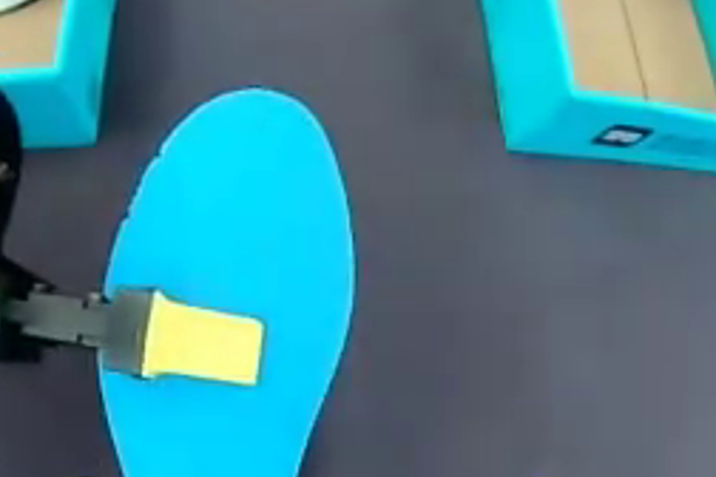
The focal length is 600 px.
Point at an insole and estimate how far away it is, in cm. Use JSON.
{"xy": [237, 217], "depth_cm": 21.0}
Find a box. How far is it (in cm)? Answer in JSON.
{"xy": [635, 41], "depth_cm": 64.5}
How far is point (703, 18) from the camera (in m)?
0.66
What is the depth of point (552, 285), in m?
0.58
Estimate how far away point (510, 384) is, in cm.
55.5
